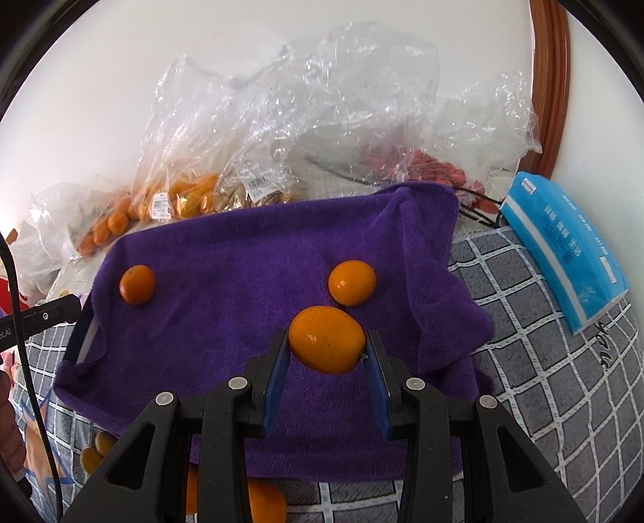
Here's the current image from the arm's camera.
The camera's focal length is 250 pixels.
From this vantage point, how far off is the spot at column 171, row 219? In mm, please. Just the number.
277

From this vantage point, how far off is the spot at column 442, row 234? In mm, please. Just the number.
209

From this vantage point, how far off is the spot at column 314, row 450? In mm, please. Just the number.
114

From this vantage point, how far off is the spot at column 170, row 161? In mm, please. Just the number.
262

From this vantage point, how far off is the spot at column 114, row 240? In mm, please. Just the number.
291

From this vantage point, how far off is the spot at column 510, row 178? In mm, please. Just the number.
309

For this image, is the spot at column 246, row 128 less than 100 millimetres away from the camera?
no

